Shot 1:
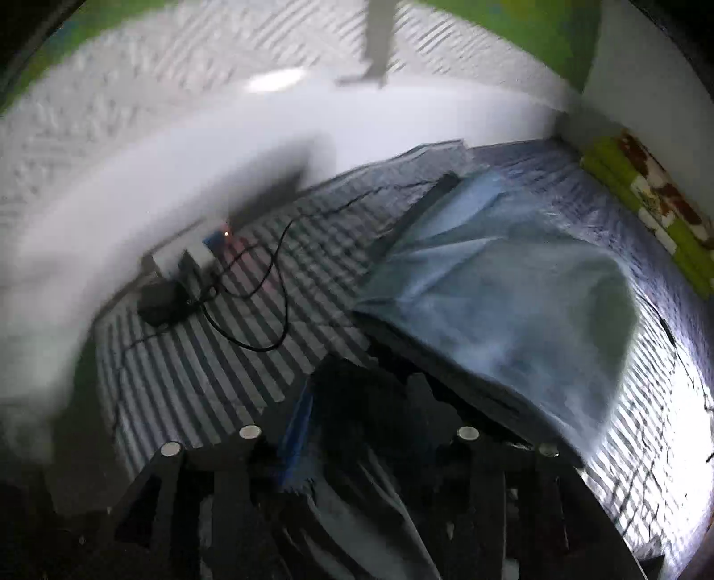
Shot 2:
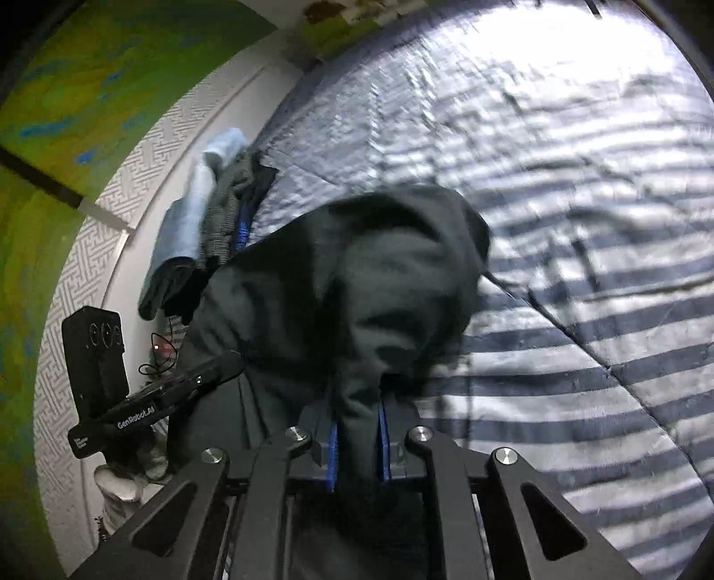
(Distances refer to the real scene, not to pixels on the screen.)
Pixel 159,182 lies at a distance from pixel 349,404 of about 89.3 cm.
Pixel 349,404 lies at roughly 9.3 cm from the camera.
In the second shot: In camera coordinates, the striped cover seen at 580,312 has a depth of 9.5 cm.
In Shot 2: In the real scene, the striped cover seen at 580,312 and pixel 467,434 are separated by 7.7 cm, point to point.
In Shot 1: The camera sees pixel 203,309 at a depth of 32.6 cm.
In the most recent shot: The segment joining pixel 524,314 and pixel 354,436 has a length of 9.5 cm.
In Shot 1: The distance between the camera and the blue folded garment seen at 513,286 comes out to 21.5 cm.
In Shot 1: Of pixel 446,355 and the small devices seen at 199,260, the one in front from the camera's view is pixel 446,355.
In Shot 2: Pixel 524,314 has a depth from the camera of 11.5 cm.
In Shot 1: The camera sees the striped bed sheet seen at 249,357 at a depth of 29.5 cm.
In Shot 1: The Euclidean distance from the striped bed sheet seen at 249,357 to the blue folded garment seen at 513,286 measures 28.2 cm.
